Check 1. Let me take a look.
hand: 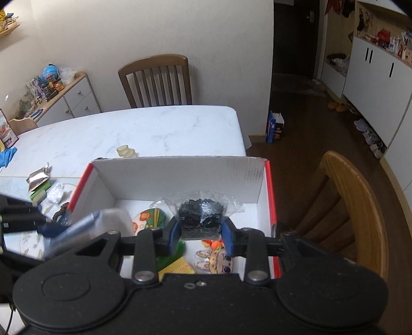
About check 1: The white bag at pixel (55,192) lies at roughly 36.6 cm from the camera.
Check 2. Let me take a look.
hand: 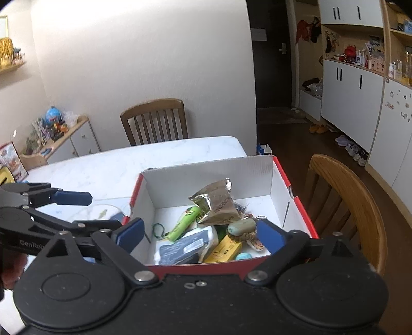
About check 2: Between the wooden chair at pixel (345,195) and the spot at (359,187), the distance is 6.1 cm.
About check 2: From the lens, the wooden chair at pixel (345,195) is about 40.7 cm away.
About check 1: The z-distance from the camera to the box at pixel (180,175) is 29.0 cm.
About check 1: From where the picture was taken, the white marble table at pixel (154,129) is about 50.1 cm away.
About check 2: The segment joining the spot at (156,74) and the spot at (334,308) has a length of 138.0 cm.
